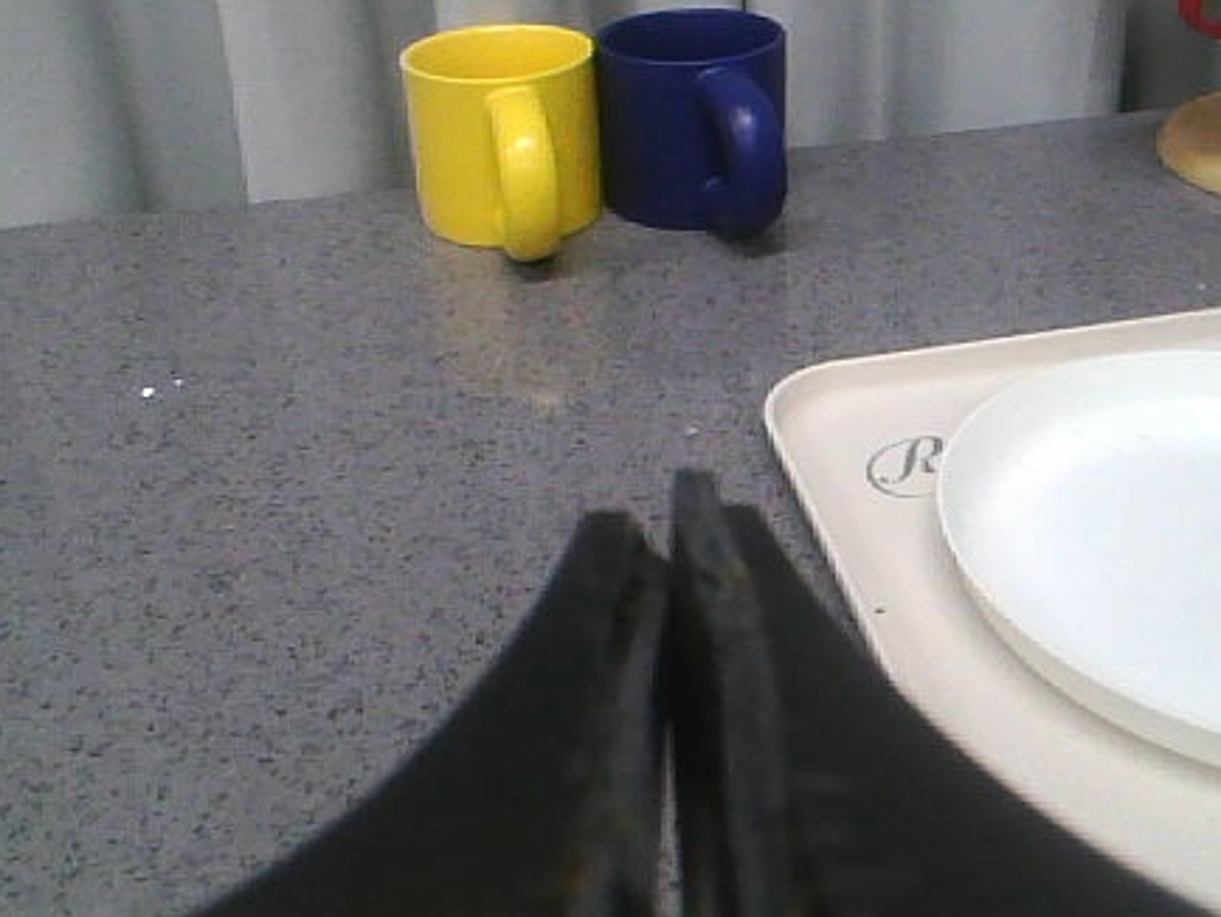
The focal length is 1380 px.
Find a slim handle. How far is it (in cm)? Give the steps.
Position in the image: (521, 125)
Endpoints: (517, 87), (535, 258)
Size in pixels = sqrt((535 - 517)^2 + (258 - 87)^2) = 172 px
Real size: about 7.3 cm
Depth = focal length * real size / size in pixels = 1380 * 7.3 / 172 = 58.6 cm
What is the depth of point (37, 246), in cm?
65.8
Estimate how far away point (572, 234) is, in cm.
63.9
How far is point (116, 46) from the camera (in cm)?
67.8
